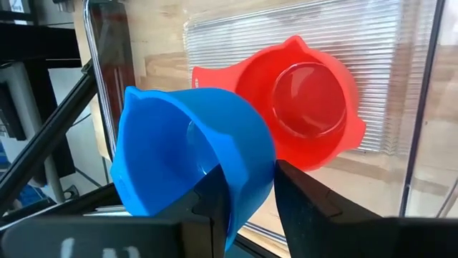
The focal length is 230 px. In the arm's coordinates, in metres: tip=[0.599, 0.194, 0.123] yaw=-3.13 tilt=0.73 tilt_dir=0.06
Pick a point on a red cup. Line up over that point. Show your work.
Red cup: pixel (308, 94)
Where the gripper would land: (336, 113)
Gap right in the picture ≈ -0.025 m
Gap up in the picture ≈ 0.011 m
Picture right, in the arm's axes = (cos(yaw), sin(yaw)) = (cos(-3.13), sin(-3.13)) = (-1.000, -0.012)
Picture up, in the arm's axes = (-sin(yaw), cos(yaw)) = (0.012, -1.000)
Move = gap right × picture right + gap up × picture up = -0.025 × (-1.000, -0.012) + 0.011 × (0.012, -1.000) = (0.025, -0.011) m
Target = tip + move = (0.599, 0.194) + (0.025, -0.011) = (0.624, 0.183) m
Length of the move = √(0.025² + (-0.011)²) = 0.027 m
Lined up before moving (within 0.02 m)? 0.027 ≥ 0.02, so no
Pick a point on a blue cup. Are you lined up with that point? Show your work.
Blue cup: pixel (179, 144)
Where the gripper would land: (336, 113)
Gap right in the picture ≈ -0.050 m
Gap up in the picture ≈ -0.001 m
Picture right, in the arm's axes = (cos(yaw), sin(yaw)) = (cos(-3.13), sin(-3.13)) = (-1.000, -0.012)
Picture up, in the arm's axes = (-sin(yaw), cos(yaw)) = (0.012, -1.000)
Move = gap right × picture right + gap up × picture up = -0.050 × (-1.000, -0.012) + (-0.001) × (0.012, -1.000) = (0.050, 0.002) m
Target = tip + move = (0.599, 0.194) + (0.050, 0.002) = (0.649, 0.196) m
Length of the move = √(0.050² + 0.002²) = 0.050 m
Lined up (within 0.02 m)? 0.050 ≥ 0.02, so no
